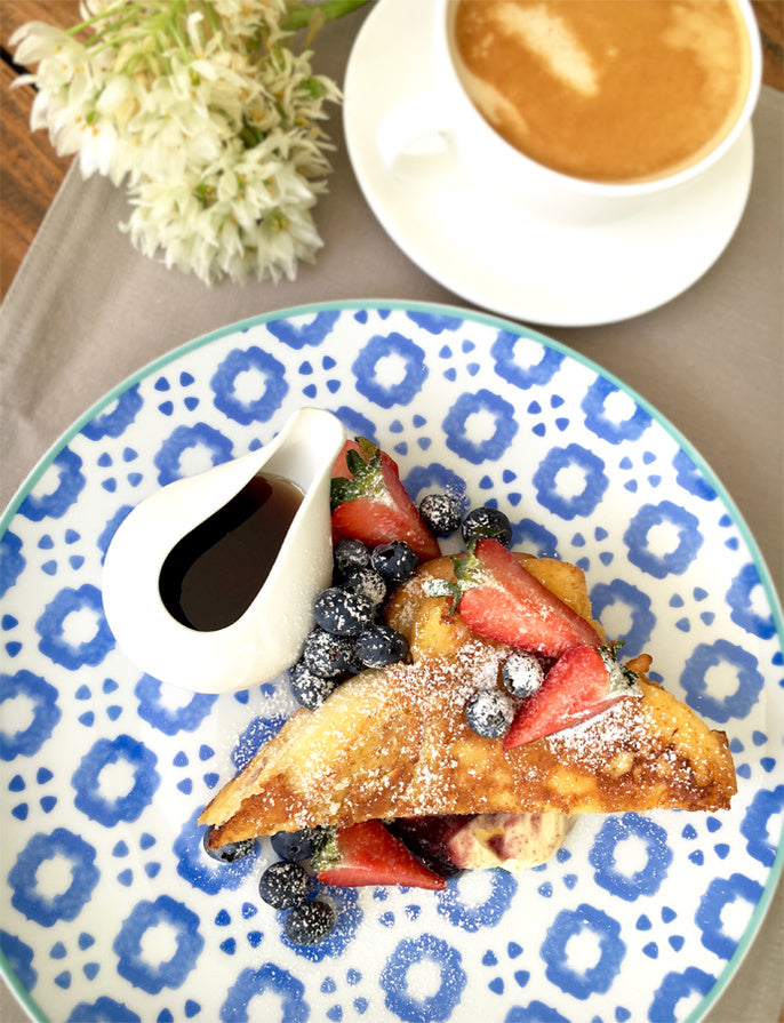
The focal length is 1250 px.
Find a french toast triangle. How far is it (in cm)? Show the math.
Location: (452, 761)
Endpoints: (218, 793), (721, 734)
Size in the image = sqrt((721 - 218)^2 + (793 - 734)^2) = 506 px
Actual size: about 15.4 cm
Depth = focal length * actual size / size in the image = 1250 * 15.4 / 506 = 38.0 cm
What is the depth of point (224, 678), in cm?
36.1
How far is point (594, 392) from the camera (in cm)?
40.8
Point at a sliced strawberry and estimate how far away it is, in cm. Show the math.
Location: (516, 604)
Endpoints: (453, 559), (597, 646)
Size in the image = sqrt((597 - 453)^2 + (646 - 559)^2) = 168 px
Actual size: about 5.0 cm
Depth = focal length * actual size / size in the image = 1250 * 5.0 / 168 = 37.2 cm
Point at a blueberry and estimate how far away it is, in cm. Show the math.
Location: (342, 612)
Endpoints: (313, 607), (373, 615)
Size in the image = sqrt((373 - 313)^2 + (615 - 607)^2) = 61 px
Actual size: about 1.8 cm
Depth = focal length * actual size / size in the image = 1250 * 1.8 / 61 = 36.9 cm
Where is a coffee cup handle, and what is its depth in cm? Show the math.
Location: (414, 130)
Endpoints: (378, 151), (444, 113)
Size in the image = sqrt((444 - 378)^2 + (151 - 113)^2) = 76 px
Actual size: about 2.2 cm
Depth = focal length * actual size / size in the image = 1250 * 2.2 / 76 = 36.2 cm
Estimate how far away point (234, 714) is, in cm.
39.9
